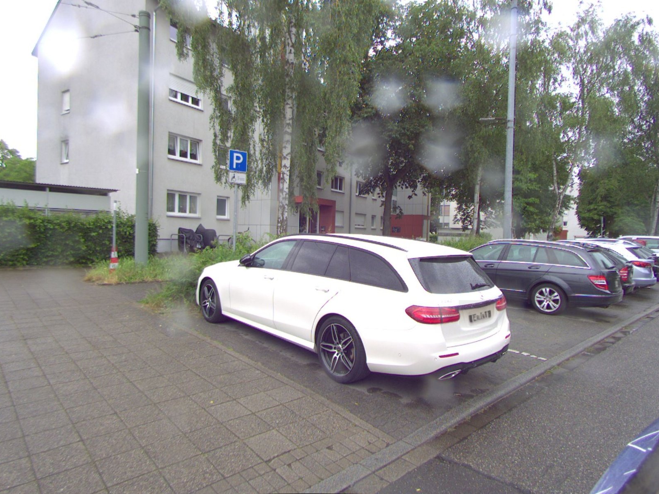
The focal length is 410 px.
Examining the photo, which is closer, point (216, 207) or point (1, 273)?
point (1, 273)

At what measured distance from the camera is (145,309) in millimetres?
6824

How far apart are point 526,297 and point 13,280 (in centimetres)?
1136

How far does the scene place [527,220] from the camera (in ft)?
163

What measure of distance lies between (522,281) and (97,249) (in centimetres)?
1177

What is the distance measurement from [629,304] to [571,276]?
2908 millimetres

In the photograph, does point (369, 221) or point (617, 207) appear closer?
point (369, 221)

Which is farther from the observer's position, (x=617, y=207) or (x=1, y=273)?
(x=617, y=207)

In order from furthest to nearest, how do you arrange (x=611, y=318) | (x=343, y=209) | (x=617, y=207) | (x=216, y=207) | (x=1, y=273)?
(x=617, y=207) > (x=343, y=209) > (x=216, y=207) > (x=1, y=273) > (x=611, y=318)

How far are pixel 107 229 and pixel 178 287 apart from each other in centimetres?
687

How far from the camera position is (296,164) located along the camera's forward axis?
47.7 feet

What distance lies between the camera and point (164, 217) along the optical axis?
18852 millimetres

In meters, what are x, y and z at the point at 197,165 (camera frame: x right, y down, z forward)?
(-6.70, -3.96, 20.33)

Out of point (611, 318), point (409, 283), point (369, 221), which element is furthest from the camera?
point (369, 221)

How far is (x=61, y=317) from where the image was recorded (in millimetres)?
6003

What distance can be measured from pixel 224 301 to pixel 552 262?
21.9 ft

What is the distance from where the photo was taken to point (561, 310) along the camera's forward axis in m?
8.37

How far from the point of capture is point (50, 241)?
1150 centimetres

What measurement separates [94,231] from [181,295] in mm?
6982

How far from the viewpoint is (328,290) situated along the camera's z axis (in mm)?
4430

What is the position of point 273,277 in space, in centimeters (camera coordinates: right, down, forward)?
(-72, 37, 518)

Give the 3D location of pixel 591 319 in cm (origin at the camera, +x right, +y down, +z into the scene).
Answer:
(501, 133, 808)

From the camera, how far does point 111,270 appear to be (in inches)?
364
